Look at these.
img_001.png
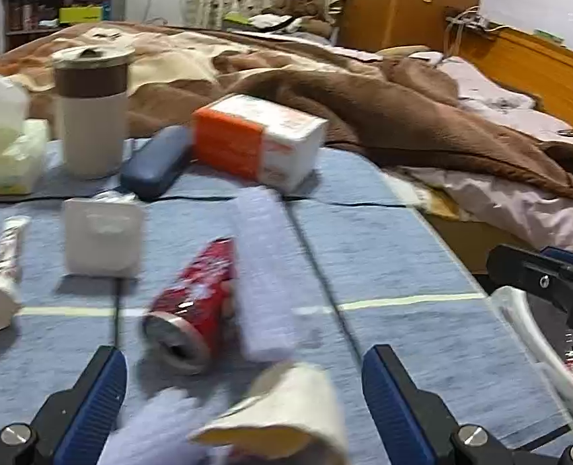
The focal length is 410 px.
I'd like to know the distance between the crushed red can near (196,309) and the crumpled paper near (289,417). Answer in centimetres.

~9.2 cm

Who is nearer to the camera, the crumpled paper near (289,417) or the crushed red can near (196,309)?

the crumpled paper

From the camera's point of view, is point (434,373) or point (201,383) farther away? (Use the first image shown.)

point (434,373)

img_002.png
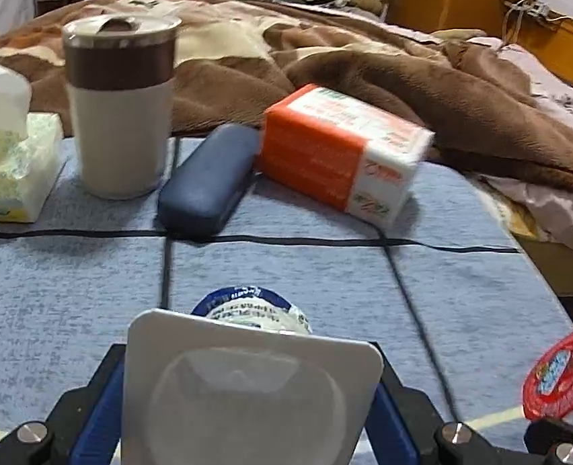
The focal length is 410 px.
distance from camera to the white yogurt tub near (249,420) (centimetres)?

~9.7 cm

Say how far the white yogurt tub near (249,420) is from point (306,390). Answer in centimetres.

~1.6 cm

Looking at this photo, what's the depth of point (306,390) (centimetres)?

~9.9 cm

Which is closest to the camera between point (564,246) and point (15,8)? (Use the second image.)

point (564,246)

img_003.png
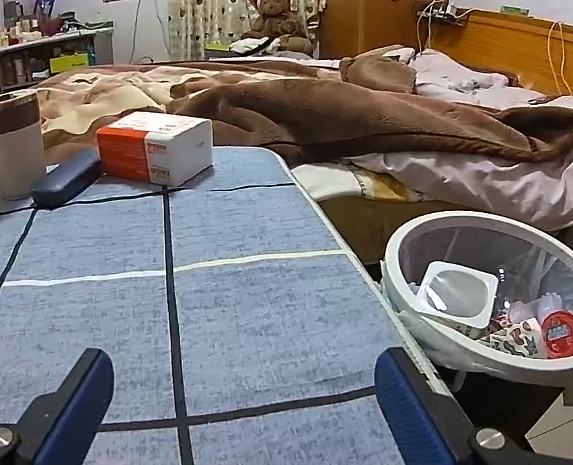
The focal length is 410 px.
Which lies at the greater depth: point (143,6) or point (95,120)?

point (143,6)

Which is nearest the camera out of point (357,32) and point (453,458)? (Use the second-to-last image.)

point (453,458)

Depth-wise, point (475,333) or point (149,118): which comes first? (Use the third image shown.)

point (475,333)

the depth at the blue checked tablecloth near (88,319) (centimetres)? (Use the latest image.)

~28.0 cm

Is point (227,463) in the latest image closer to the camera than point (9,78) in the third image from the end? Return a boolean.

true

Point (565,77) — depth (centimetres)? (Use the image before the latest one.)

~141.0 cm

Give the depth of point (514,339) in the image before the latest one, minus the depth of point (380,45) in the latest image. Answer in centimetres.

-176.9 cm

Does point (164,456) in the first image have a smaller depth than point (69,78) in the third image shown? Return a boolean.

true

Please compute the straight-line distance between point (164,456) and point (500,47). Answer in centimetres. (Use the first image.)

~212.3 cm

